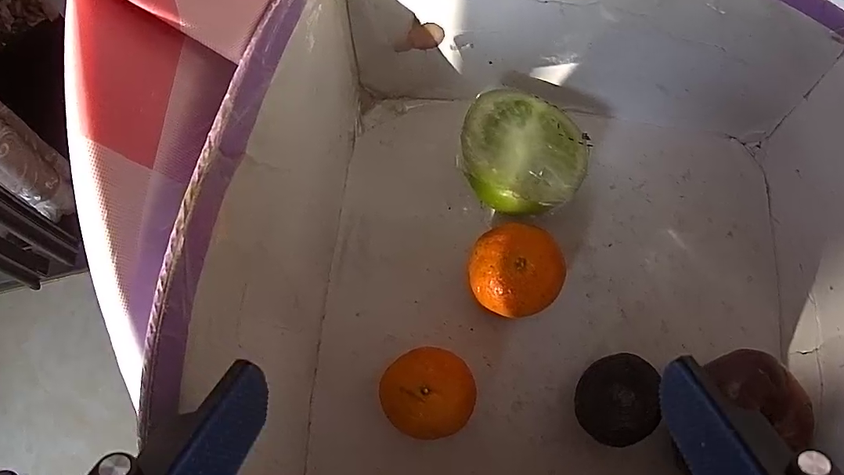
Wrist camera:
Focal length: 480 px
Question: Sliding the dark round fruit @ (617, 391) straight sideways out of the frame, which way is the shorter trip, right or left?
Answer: right

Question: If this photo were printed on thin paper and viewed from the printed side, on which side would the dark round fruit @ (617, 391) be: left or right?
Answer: right

